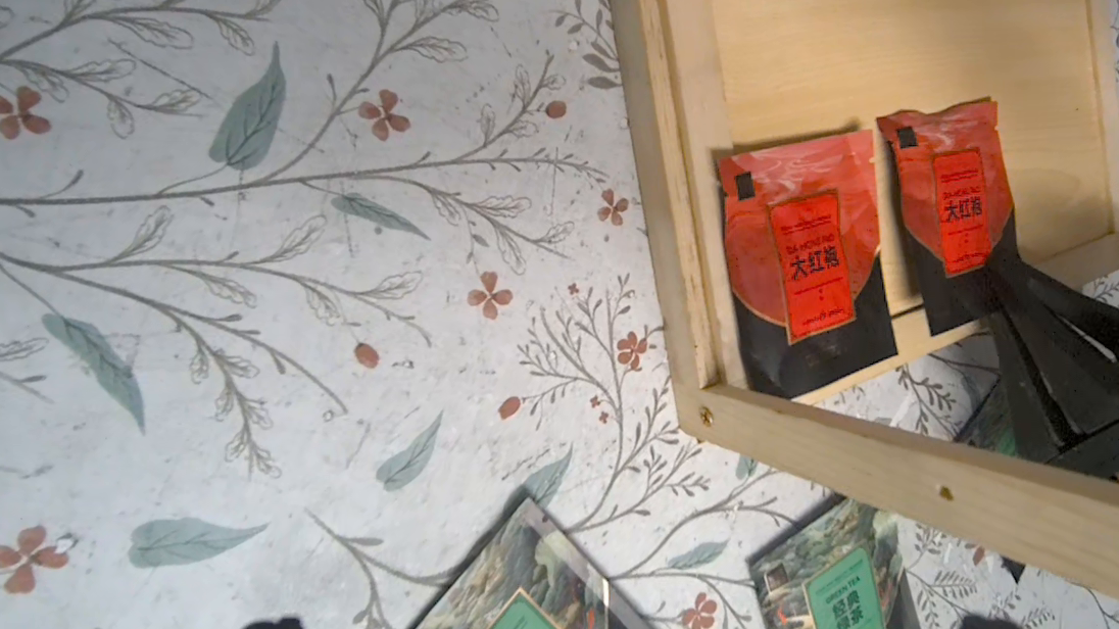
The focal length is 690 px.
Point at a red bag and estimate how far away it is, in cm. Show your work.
Location: (803, 225)
Endpoints: (793, 144), (819, 386)
Apparent span = √((819 - 793)² + (386 - 144)²) = 243 px
Physical span ≈ 8.8 cm
Distance from the camera = focal length × physical span / apparent span = 690 × 8.8 / 243 = 25.0 cm
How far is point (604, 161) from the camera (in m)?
0.25
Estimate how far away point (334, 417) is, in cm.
20.5
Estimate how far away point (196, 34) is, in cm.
18.7
